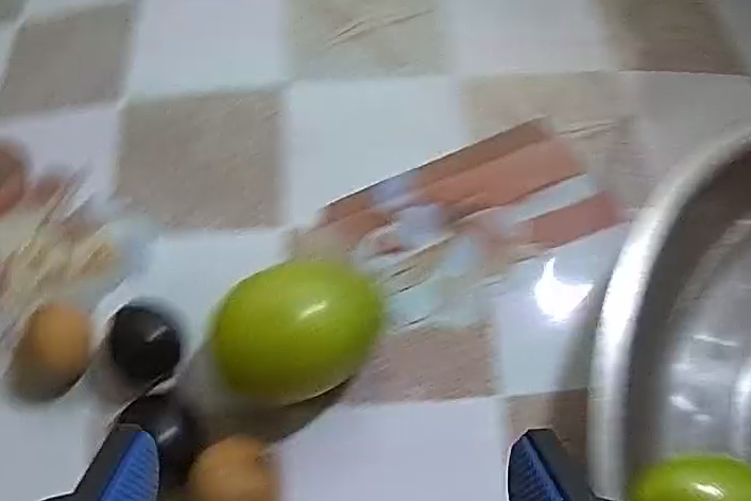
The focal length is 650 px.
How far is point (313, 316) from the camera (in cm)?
17.6
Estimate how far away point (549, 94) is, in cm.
23.6
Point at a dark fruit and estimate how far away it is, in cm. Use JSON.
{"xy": [141, 340], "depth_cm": 19.3}
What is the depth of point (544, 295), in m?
0.205
